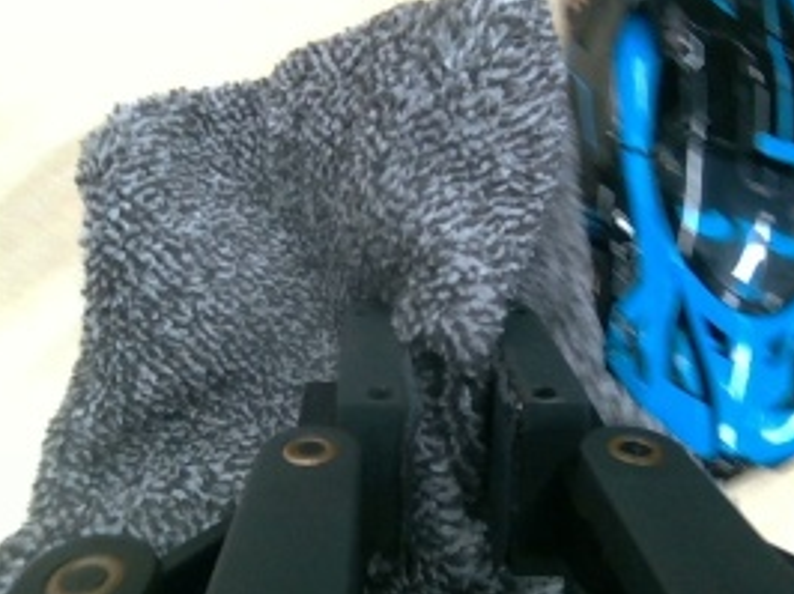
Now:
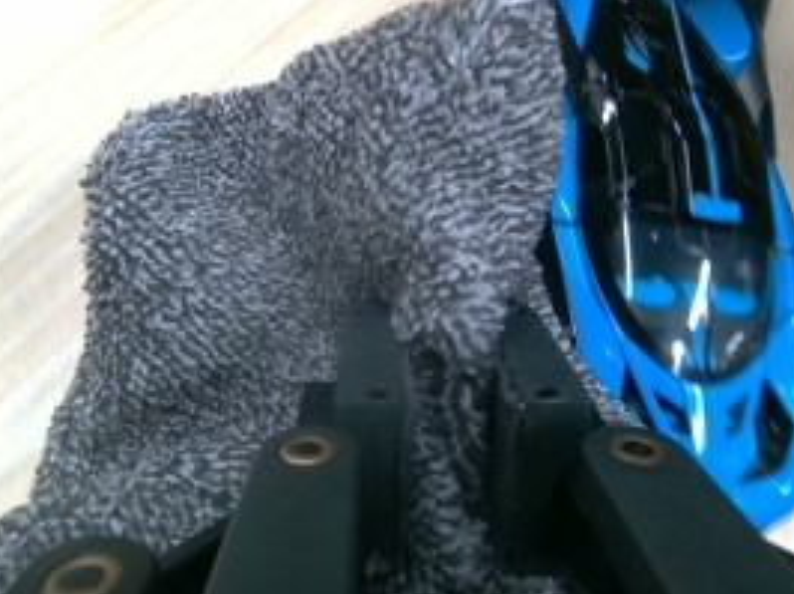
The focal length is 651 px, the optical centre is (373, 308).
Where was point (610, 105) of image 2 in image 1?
[690, 44]
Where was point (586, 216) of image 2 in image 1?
[654, 146]
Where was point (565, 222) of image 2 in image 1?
[635, 149]
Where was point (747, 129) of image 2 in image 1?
out of view
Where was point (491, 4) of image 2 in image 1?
moved
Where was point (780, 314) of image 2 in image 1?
out of view
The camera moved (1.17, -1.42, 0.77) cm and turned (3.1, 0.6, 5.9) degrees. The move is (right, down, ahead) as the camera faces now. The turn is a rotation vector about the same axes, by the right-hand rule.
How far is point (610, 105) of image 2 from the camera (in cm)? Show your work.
Same point in image 1: (690, 44)
Lens distortion: small
With the camera's turn undone = (690, 44) rotated by (-3.1, -0.6, -5.9) degrees = (649, 56)
Disparity in y = 56 − 105 = -49 px
Pixels from centre = 56 − 308 = -252 px
Depth = (focal length × move down − pixels from centre × move ahead) / disparity = (651 × (-1.42) − (-252) × 0.77) / (-49) = (-924.42 − (-194.04)) / (-49) = -730.38 / (-49) = 14.9 cm
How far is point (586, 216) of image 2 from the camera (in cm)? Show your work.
Same point in image 1: (654, 146)
Lens distortion: small
With the camera's turn undone = (654, 146) rotated by (-3.1, -0.6, -5.9) degrees = (626, 156)
Disparity in y = 156 − 216 = -60 px
Pixels from centre = 156 − 308 = -152 px
Depth = (focal length × move down − pixels from centre × move ahead) / disparity = (651 × (-1.42) − (-152) × 0.77) / (-60) = (-924.42 − (-117.04)) / (-60) = -807.38 / (-60) = 13.5 cm
